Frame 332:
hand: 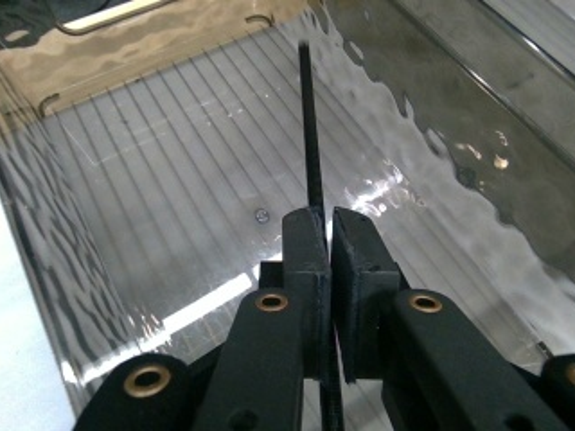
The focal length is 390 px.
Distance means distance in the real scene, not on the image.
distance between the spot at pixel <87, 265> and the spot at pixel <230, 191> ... 7.4 cm.
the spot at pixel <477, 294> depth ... 17.9 cm.
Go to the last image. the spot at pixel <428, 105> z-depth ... 16.4 cm.
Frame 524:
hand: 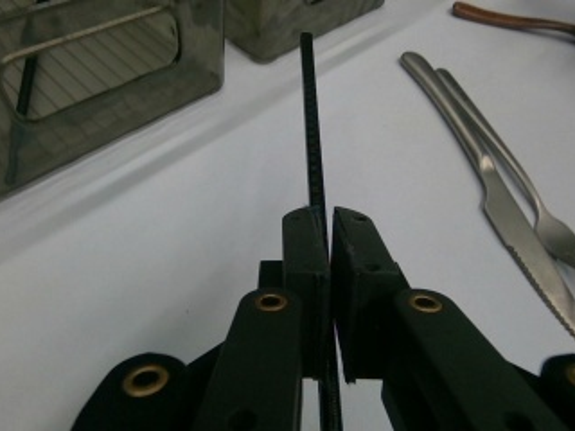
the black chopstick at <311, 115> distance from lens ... 14.9 cm.
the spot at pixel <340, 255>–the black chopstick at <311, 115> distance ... 7.5 cm.
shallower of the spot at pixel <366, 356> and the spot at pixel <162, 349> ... The spot at pixel <366, 356>.
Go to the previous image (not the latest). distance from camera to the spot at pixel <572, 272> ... 13.9 cm.
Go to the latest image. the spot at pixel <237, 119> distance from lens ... 23.5 cm.
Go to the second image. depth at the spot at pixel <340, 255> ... 9.0 cm.
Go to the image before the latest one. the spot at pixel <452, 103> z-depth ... 15.2 cm.
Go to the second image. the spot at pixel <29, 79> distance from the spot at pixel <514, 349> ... 29.5 cm.
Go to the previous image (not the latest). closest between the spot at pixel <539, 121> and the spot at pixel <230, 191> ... The spot at pixel <539, 121>.
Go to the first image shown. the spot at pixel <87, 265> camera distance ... 15.4 cm.
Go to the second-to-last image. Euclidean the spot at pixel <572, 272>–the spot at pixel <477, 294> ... 4.5 cm.
